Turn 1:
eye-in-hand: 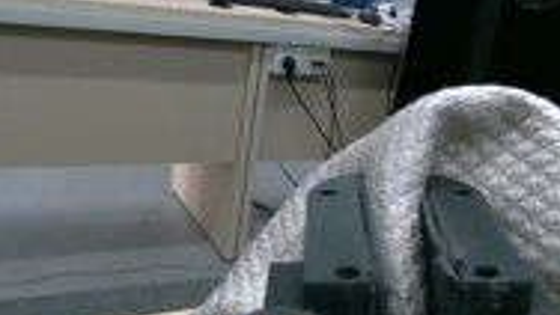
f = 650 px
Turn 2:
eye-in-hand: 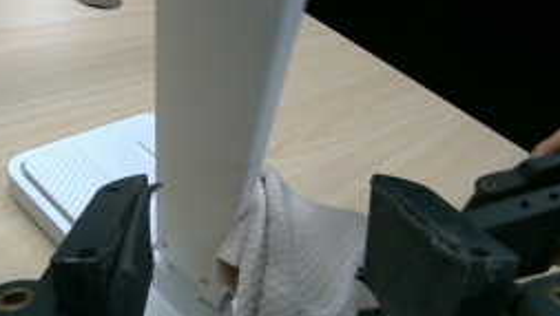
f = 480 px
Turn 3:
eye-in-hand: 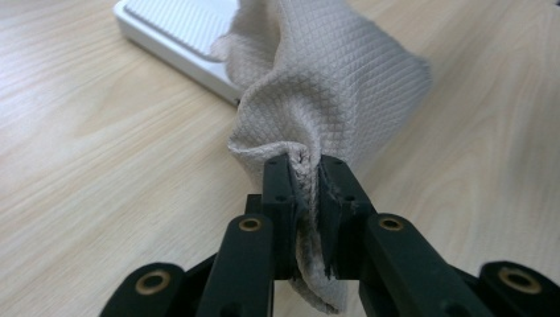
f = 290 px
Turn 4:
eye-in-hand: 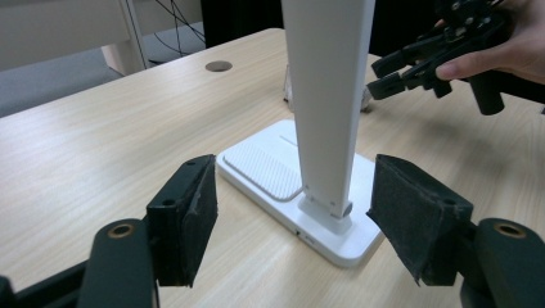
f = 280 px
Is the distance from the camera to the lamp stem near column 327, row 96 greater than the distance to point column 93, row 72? no
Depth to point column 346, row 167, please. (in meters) Around 0.17 m.
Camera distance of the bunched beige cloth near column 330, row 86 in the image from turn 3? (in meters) Maybe 0.09 m.
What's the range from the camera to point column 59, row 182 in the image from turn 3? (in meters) Approximately 0.14 m.
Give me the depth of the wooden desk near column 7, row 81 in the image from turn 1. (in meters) The depth is 1.53 m.
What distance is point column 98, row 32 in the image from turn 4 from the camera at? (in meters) Point column 98, row 32 in the image from turn 4 sits about 1.39 m away.
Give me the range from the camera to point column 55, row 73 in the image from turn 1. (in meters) About 1.56 m from the camera.
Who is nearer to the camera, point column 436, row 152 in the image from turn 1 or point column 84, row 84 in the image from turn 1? Going with point column 436, row 152 in the image from turn 1.
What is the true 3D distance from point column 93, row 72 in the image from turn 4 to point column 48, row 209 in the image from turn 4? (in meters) Somewhere around 2.05 m.
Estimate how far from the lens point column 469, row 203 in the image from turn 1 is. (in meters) It's about 0.10 m away.
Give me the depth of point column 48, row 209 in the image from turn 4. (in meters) Its depth is about 0.26 m.
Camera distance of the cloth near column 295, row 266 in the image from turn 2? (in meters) It's about 0.16 m away.
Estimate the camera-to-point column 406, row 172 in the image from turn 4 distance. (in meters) I'd estimate 0.09 m.
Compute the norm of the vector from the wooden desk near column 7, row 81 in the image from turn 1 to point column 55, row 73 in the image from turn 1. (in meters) Close to 0.10 m.
